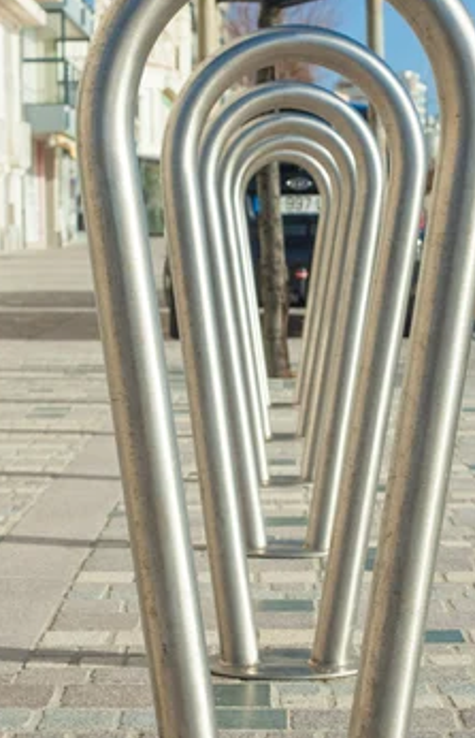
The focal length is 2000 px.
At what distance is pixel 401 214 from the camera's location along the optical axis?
4.57 meters

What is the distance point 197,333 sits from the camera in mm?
4533

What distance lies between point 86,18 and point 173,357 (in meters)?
50.0

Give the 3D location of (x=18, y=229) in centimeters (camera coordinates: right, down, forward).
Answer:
(-607, -386, 5564)

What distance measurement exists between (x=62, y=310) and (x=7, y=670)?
60.0 ft

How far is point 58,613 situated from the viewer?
579cm

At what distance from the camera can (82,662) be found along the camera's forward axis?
5.16 m

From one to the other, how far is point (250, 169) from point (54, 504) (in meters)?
2.60

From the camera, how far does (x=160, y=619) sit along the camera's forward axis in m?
3.18

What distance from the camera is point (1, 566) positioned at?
6.59 metres

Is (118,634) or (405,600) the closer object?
(405,600)

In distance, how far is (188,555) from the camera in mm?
3206

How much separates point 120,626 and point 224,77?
1.67 m

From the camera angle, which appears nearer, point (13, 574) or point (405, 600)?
point (405, 600)

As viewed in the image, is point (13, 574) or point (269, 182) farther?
point (269, 182)

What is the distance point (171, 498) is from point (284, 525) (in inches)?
168

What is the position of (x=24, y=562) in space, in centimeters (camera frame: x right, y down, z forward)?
(-71, 64, 668)

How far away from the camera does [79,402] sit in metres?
12.3

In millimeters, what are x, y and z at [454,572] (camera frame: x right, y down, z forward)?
(699, 655, 6423)

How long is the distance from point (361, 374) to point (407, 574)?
1.05 m

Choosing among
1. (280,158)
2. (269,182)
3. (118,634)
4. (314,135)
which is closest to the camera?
(118,634)

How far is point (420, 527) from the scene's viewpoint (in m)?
3.19

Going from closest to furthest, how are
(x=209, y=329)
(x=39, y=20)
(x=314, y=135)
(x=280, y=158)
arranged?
1. (x=209, y=329)
2. (x=314, y=135)
3. (x=280, y=158)
4. (x=39, y=20)
